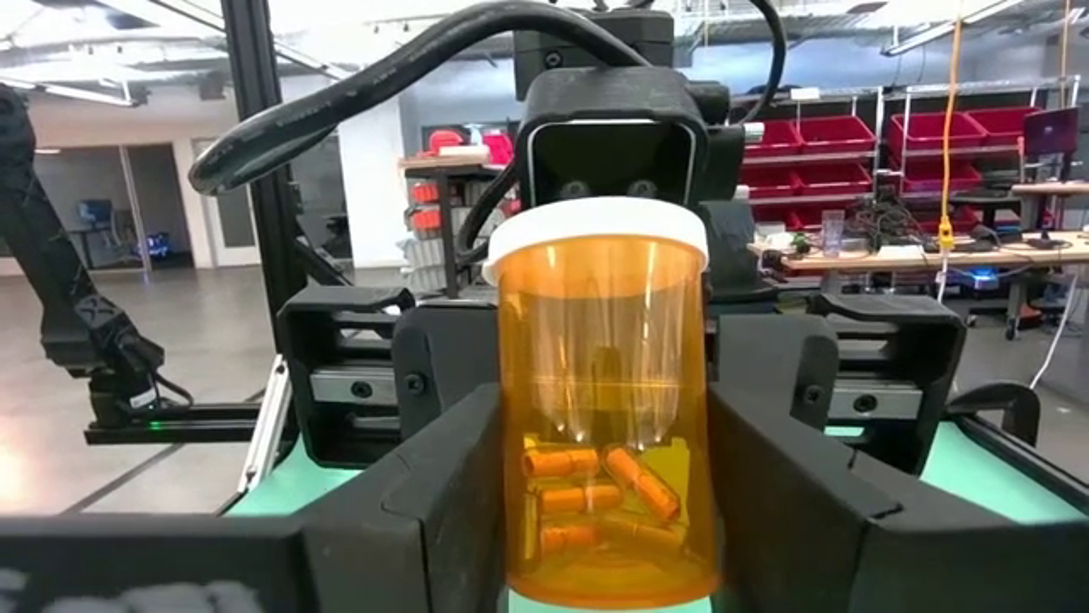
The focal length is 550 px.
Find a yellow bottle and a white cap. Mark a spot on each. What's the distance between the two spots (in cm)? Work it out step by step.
Yellow bottle: at (596, 264), depth ≈ 9.0 cm
White cap: at (610, 215), depth ≈ 9.2 cm
Gap across the image ≈ 0.9 cm
Depth gap = 9.2 - 9.0 = 0.2 cm
Total distance = √(gap across the image² + depth gap²) = √(0.9² + 0.2²) = 0.9 cm
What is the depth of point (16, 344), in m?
4.24
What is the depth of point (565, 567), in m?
0.08
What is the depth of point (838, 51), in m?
4.70
